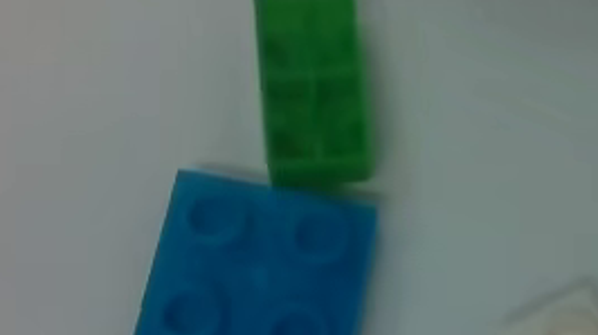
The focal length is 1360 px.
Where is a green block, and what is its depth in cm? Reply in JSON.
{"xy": [311, 46], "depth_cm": 20.8}
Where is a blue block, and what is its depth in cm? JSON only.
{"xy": [255, 288], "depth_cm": 19.5}
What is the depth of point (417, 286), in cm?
20.6
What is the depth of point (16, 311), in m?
0.20
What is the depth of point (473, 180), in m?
0.21
